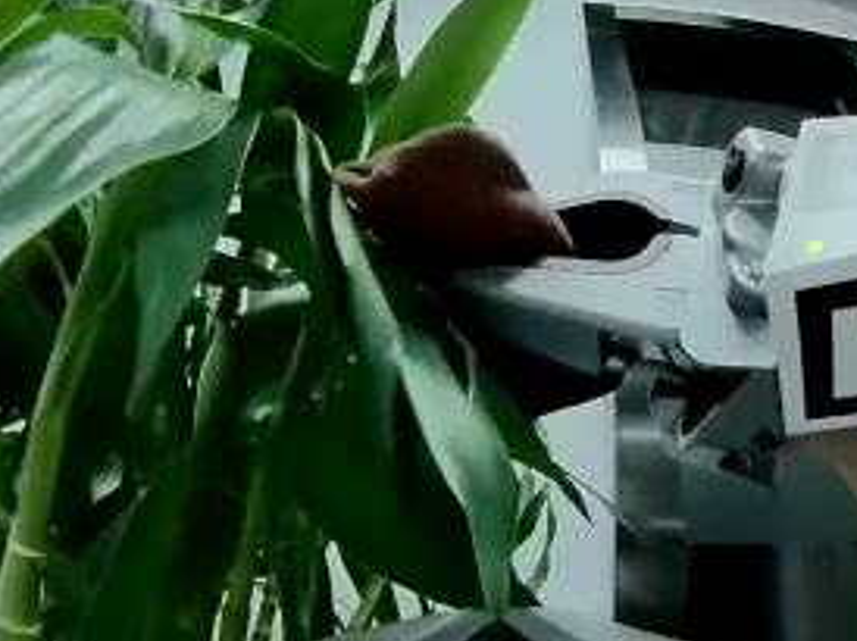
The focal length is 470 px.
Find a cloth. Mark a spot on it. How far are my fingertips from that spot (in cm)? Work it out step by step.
Where the fingertips would meet: at (528, 598), depth ≈ 11.0 cm
Cloth: at (451, 186), depth ≈ 15.6 cm
Ahead = object depth - fingertip depth = 15.6 - 11.0 = 4.6 cm
Right of the fingertips ≈ -2.3 cm
Down from the fingertips ≈ -12.1 cm
Total distance = √(ahead² + right² + down²) = √(4.6² + (-2.3)² + (-12.1)²) = 13.1 cm
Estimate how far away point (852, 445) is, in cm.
14.6
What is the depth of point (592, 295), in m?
0.154
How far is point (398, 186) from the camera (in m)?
0.151
